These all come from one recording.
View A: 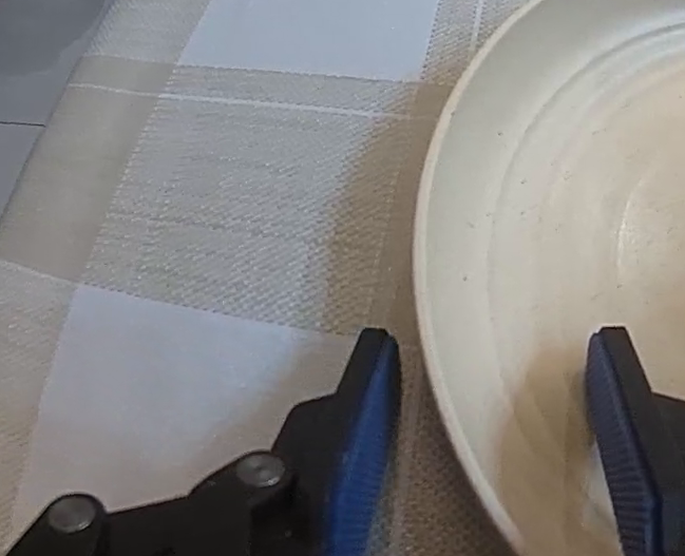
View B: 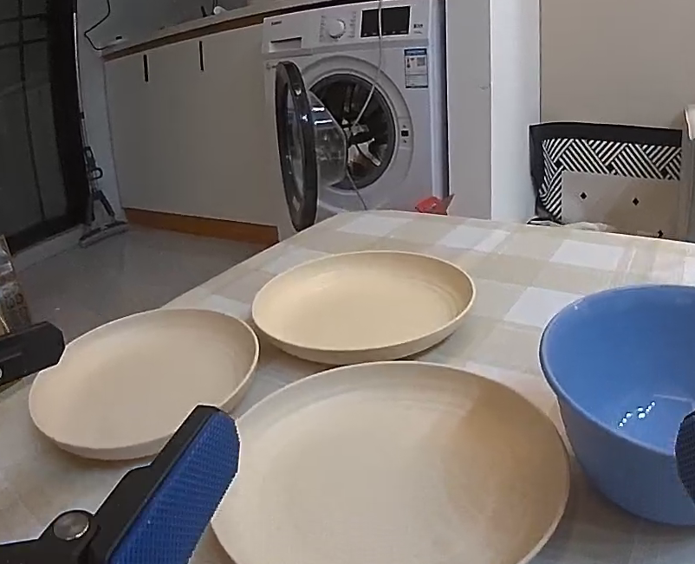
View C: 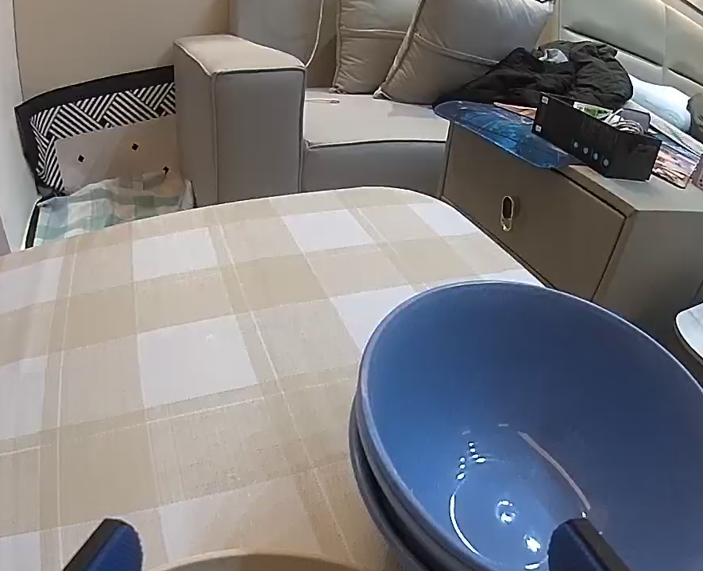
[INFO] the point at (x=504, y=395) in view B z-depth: 31.1 cm
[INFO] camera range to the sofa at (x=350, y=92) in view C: 142.1 cm
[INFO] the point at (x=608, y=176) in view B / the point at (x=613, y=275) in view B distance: 135.3 cm
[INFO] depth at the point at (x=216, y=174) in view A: 16.5 cm
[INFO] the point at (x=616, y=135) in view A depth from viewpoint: 14.6 cm
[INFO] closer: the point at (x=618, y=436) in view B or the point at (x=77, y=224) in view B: the point at (x=618, y=436) in view B
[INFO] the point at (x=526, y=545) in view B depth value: 21.6 cm
